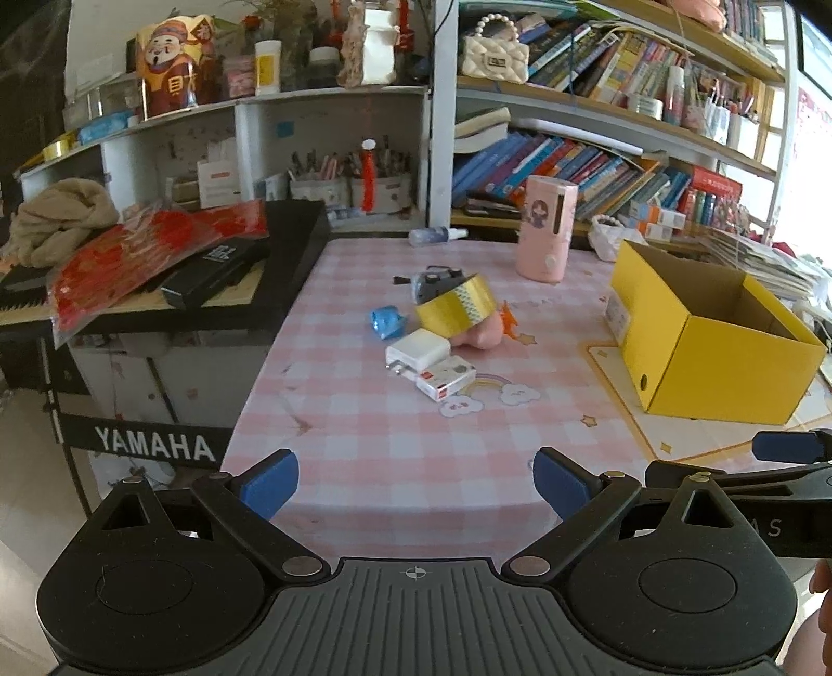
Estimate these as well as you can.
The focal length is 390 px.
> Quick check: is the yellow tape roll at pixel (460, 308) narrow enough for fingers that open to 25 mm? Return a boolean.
false
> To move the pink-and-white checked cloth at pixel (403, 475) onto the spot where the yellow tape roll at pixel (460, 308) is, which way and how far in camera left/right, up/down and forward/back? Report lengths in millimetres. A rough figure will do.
right by 54 mm, up by 139 mm, forward by 96 mm
